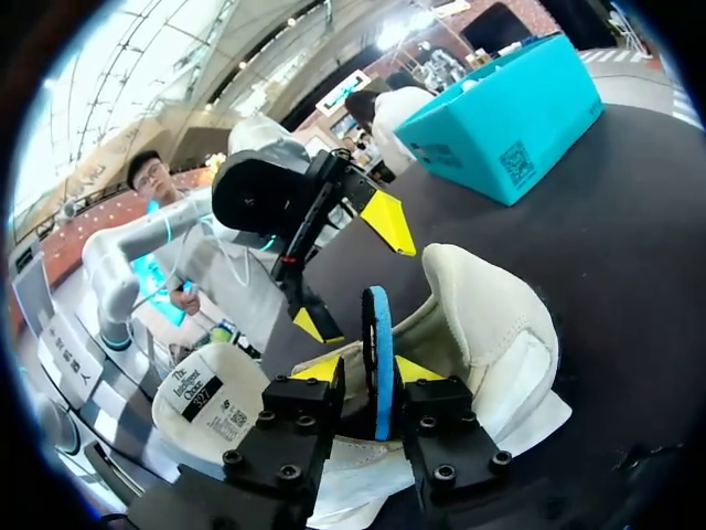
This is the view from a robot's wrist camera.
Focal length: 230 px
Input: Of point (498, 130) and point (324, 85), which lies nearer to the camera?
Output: point (498, 130)
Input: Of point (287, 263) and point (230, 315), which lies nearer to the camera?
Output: point (287, 263)
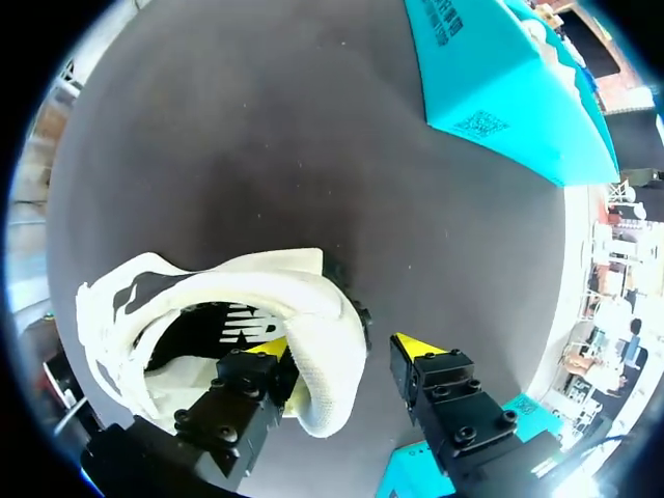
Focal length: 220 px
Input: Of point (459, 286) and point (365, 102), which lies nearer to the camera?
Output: point (365, 102)
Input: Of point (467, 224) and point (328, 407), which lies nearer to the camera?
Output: point (328, 407)
